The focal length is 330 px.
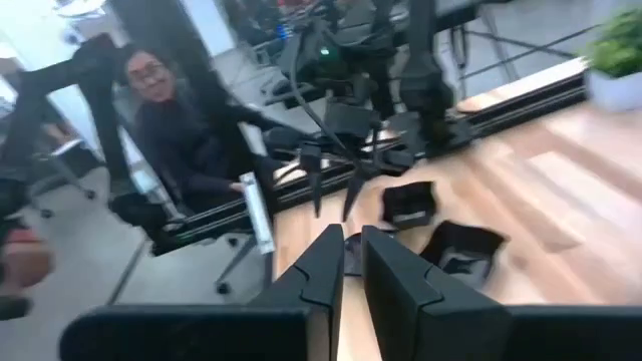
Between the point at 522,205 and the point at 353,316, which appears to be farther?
the point at 522,205

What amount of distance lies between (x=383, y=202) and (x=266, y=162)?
0.23 m

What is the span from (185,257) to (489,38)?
2888 millimetres

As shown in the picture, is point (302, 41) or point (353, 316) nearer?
point (302, 41)

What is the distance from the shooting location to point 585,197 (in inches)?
16.97

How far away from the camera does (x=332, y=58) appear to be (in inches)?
15.42

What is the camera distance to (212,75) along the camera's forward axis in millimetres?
531

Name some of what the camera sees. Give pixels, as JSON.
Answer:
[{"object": "person", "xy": [192, 131]}]

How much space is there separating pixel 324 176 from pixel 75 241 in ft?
10.29

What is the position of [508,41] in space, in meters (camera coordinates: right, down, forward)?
(1.532, -1.126, 2.614)

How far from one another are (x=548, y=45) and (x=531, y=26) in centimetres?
56.8

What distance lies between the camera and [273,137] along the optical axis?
39.9cm

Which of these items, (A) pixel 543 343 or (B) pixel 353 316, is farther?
(B) pixel 353 316

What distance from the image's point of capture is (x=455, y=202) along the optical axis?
518mm

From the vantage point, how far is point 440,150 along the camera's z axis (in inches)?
24.30

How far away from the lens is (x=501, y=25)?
302.9cm

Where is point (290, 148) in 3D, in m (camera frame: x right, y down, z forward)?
(-0.035, -0.039, 0.400)

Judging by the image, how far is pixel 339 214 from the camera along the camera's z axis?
0.61m
